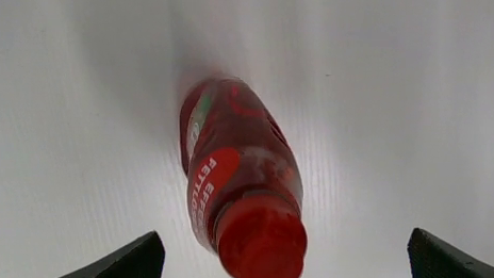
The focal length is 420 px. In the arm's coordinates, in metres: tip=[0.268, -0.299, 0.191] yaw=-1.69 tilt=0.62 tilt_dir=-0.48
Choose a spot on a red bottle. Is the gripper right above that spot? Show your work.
Red bottle: at (245, 190)
Where the gripper would land: (284, 238)
Error right in the picture: about -0.011 m
Error up in the picture: about 0.013 m
Picture right, in the arm's axes = (cos(yaw), sin(yaw)) = (cos(-1.69), sin(-1.69)) = (-0.119, -0.993)
Picture up, in the arm's axes = (-sin(yaw), cos(yaw)) = (0.993, -0.119)
Move = error right * picture right + error up * picture up = -0.011 * (-0.119, -0.993) + 0.013 * (0.993, -0.119) = (0.014, 0.009) m
Target = tip + move = (0.268, -0.299) + (0.014, 0.009) = (0.282, -0.290) m
Distance to move = sqrt(0.014^2 + 0.009^2) = 0.017 m
Lined up (within 0.02 m)? 0.017 < 0.02, so yes
